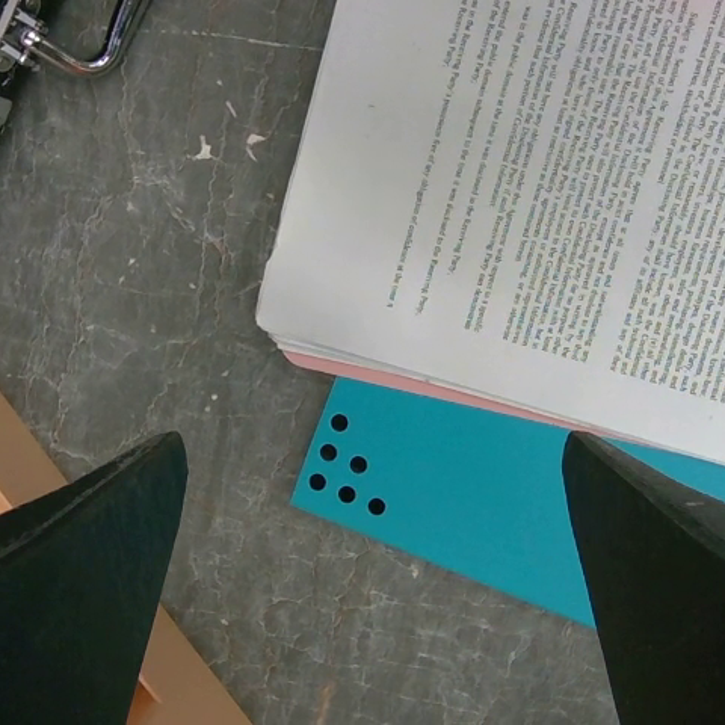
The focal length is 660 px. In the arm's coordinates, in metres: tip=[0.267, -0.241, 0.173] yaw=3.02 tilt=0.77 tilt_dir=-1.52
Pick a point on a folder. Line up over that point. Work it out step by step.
Folder: pixel (458, 500)
Going straight down, the gripper lands at: (429, 364)
Error right in the image ≈ 0.013 m
Error up in the image ≈ -0.063 m
Image right, in the arm's axes = (cos(yaw), sin(yaw)) = (cos(3.02), sin(3.02)) = (-0.993, 0.121)
Image up, in the arm's axes = (-sin(yaw), cos(yaw)) = (-0.121, -0.993)
Move = error right × image right + error up × image up = 0.013 × (-0.993, 0.121) + (-0.063) × (-0.121, -0.993) = (-0.005, 0.064) m
Goal = tip + move = (0.267, -0.241) + (-0.005, 0.064) = (0.262, -0.177) m
Distance to move = √((-0.005)² + 0.064²) = 0.064 m
Lined up before moving (within 0.02 m)? 0.064 ≥ 0.02, so no
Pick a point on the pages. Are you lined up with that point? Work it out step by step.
Pages: pixel (638, 227)
Going straight down, the gripper lands at: (429, 364)
Error right in the image ≈ 0.087 m
Error up in the image ≈ 0.059 m
Image right, in the arm's axes = (cos(yaw), sin(yaw)) = (cos(3.02), sin(3.02)) = (-0.993, 0.121)
Image up, in the arm's axes = (-sin(yaw), cos(yaw)) = (-0.121, -0.993)
Move = error right × image right + error up × image up = 0.087 × (-0.993, 0.121) + 0.059 × (-0.121, -0.993) = (-0.094, -0.048) m
Goal = tip + move = (0.267, -0.241) + (-0.094, -0.048) = (0.173, -0.289) m
Distance to move = √((-0.094)² + (-0.048)²) = 0.106 m
Lined up (within 0.02 m)? 0.106 ≥ 0.02, so no
